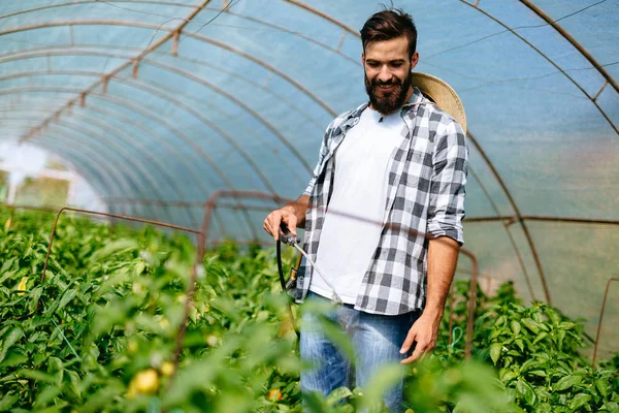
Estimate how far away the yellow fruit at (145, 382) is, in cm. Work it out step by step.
Edges: (129, 384), (159, 384)
True size ≈ 5.5 cm
Size in pixels = 159 − 129 = 30 px
Focal length ≈ 560 px
Distance = focal length × true size ÷ size in pixels = 560 × 5.5 ÷ 30 = 102.7 cm
